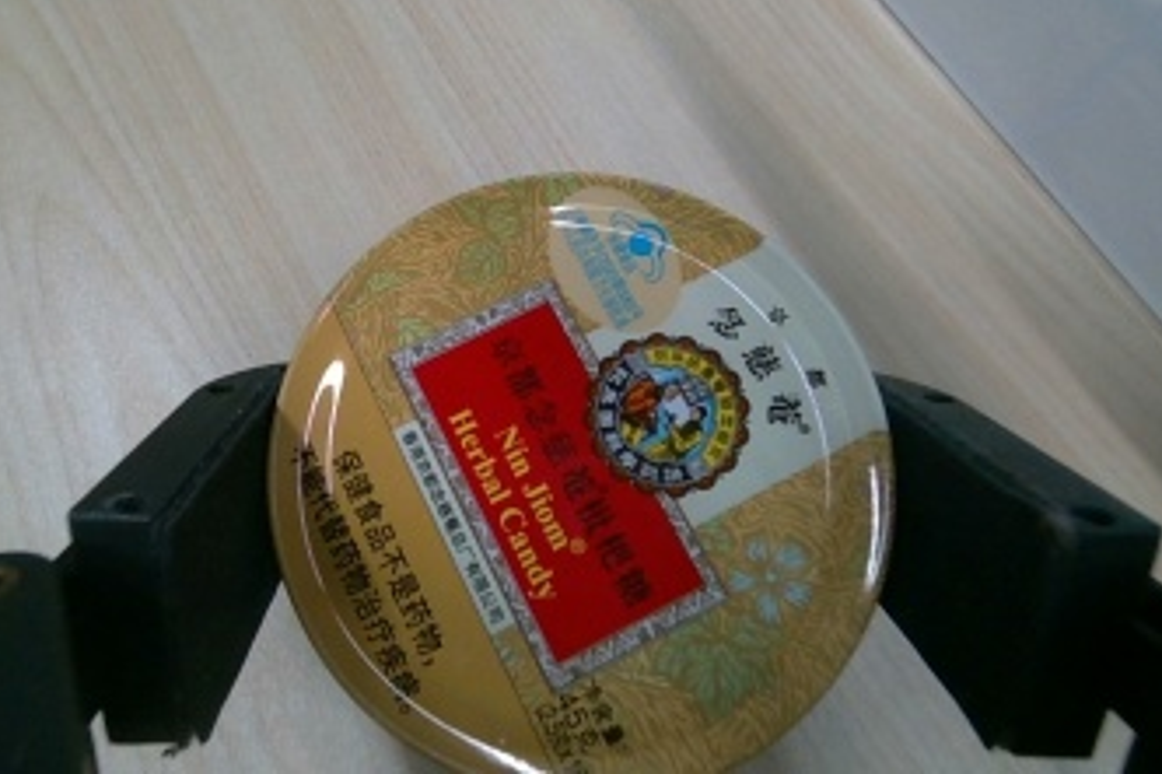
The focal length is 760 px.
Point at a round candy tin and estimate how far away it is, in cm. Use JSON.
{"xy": [579, 467], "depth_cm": 7.8}
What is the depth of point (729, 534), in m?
0.08
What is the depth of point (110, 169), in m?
0.14
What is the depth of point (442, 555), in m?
0.08
